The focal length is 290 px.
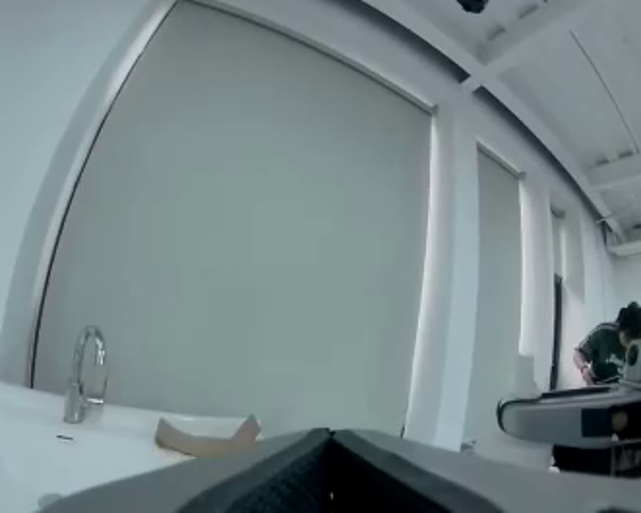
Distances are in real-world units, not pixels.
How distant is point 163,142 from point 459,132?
1559 mm

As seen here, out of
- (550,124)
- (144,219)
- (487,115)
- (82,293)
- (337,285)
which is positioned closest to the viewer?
(82,293)

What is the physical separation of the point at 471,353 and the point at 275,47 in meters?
1.813

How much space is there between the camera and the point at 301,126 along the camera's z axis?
1.292 meters

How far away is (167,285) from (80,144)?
0.583 metres

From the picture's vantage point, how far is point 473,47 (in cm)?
151.9

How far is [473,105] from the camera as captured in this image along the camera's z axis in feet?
5.745

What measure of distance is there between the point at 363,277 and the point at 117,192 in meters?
1.032

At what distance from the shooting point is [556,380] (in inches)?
86.76

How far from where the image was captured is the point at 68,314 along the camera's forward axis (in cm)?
77.4

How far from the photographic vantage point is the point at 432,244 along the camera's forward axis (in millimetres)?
1497

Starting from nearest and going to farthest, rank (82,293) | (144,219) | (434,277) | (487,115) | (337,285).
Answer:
(82,293)
(144,219)
(337,285)
(434,277)
(487,115)

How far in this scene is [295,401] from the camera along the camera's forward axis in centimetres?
105.7

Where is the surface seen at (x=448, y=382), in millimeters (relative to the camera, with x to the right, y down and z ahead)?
(596, 579, 1205)

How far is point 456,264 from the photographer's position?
53.52 inches

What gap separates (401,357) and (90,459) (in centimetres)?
126.0

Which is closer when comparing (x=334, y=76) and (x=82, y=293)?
(x=82, y=293)

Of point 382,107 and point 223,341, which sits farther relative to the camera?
point 382,107

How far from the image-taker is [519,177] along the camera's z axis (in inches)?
88.12

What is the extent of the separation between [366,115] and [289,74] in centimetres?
44.8

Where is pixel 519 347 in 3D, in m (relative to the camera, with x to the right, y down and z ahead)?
(1.507, 0.658, 1.858)

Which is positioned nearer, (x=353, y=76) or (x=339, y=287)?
(x=339, y=287)

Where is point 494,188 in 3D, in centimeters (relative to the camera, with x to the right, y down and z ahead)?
(130.5, -54.0, 200.2)
